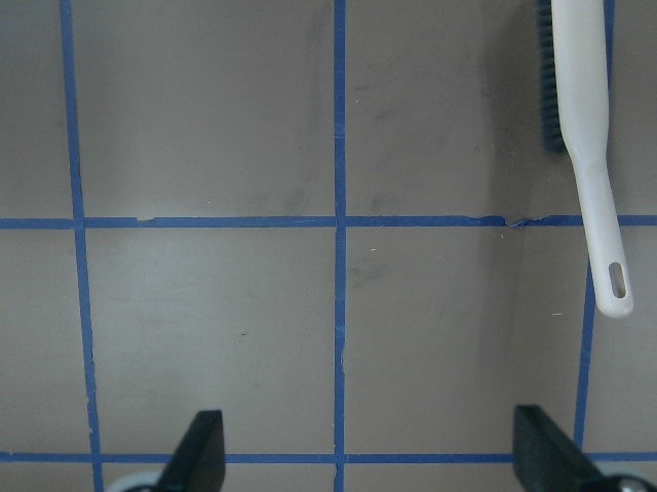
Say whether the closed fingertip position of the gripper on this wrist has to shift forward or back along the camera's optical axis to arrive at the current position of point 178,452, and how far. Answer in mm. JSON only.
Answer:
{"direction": "back", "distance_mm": 40}

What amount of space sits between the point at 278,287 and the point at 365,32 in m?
0.25

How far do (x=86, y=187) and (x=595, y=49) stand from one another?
45.1 centimetres

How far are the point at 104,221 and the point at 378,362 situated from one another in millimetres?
293

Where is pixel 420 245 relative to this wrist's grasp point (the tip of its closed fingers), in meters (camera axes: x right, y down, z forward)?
(0.070, -0.058, 0.287)

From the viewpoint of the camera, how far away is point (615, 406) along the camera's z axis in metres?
0.47

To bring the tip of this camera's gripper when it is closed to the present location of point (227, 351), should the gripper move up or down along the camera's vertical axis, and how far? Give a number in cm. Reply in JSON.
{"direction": "down", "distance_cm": 4.6}

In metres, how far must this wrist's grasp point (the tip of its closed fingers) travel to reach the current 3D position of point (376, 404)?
0.33

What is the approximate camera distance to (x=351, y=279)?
45.2 cm

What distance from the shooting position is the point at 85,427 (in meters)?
0.48

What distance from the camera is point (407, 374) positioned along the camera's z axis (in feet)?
1.53

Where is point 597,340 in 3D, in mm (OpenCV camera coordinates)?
(256, 95, 460)

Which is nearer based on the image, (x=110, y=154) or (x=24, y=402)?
(x=110, y=154)

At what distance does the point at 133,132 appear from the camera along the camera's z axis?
433 millimetres

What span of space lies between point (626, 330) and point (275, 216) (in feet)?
1.17

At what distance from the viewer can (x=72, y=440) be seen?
479mm

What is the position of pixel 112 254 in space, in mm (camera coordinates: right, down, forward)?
(-211, 11, 450)

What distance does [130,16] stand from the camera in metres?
0.42

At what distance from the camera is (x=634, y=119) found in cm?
42.8

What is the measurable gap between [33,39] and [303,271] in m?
0.32

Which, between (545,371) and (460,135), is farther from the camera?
(545,371)

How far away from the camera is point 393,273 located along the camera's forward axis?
0.45 metres

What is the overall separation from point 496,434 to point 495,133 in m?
0.29

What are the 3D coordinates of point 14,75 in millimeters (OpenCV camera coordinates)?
(-288, -151, 425)

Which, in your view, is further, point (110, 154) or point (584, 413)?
point (584, 413)
